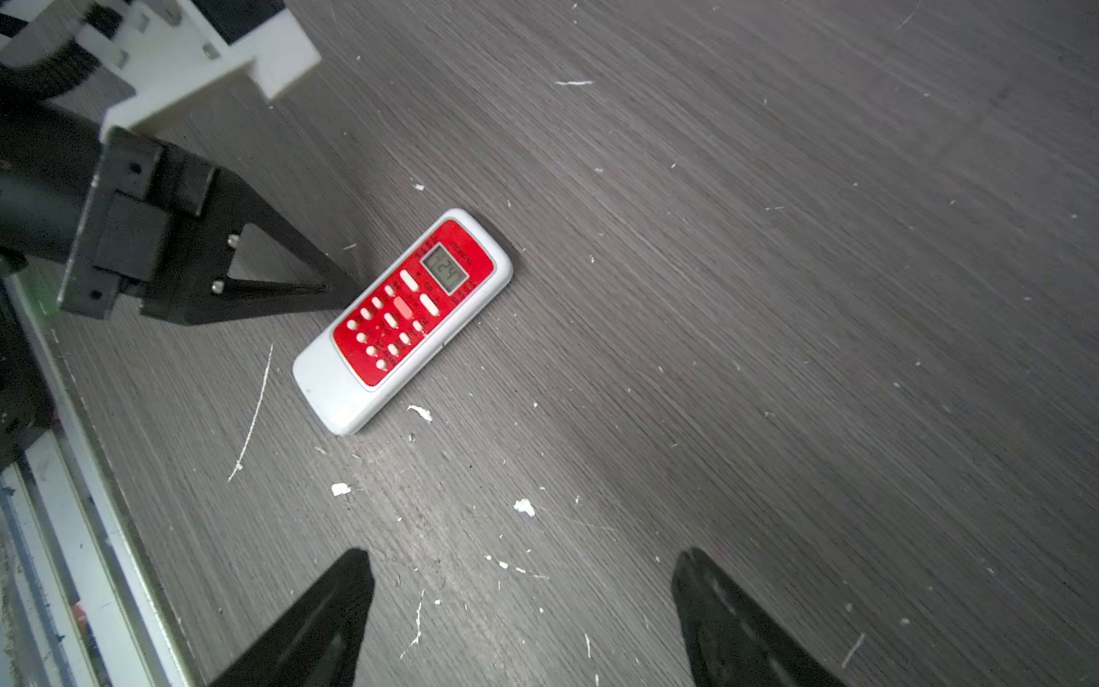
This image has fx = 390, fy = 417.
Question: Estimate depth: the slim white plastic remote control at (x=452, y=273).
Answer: ~8.4 in

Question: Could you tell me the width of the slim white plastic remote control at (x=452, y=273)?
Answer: ~2.1 in

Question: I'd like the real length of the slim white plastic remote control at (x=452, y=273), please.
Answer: ~5.2 in

